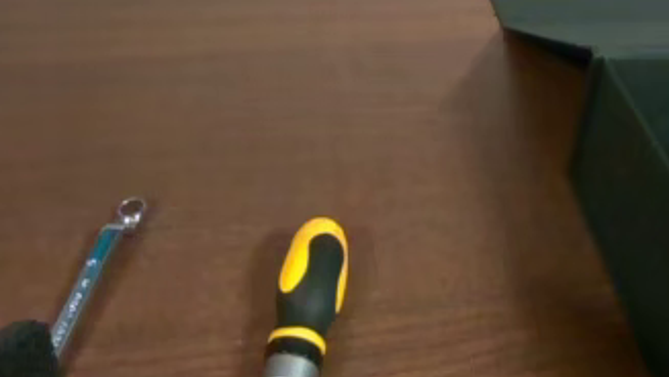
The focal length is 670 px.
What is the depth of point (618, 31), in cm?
50.8
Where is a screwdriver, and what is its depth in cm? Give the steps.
Location: (316, 269)
Endpoints: (267, 346), (323, 356)
Span in pixels = √((323 − 267)² + (356 − 346)²) = 57 px
Real span ≈ 2.3 cm
Depth = focal length × real span / span in pixels = 670 × 2.3 / 57 = 27.0 cm
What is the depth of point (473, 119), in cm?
42.4
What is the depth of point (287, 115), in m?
0.426
